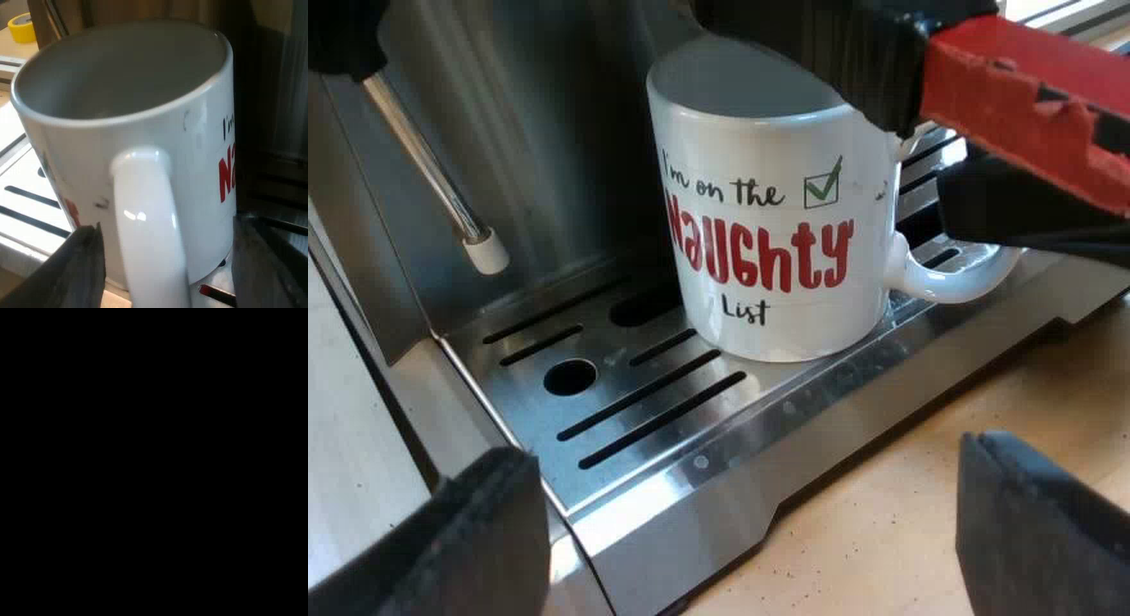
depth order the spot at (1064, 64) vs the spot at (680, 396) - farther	spot at (680, 396)
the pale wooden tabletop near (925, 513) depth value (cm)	30
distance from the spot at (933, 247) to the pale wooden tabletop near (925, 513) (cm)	11
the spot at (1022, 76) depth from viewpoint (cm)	13
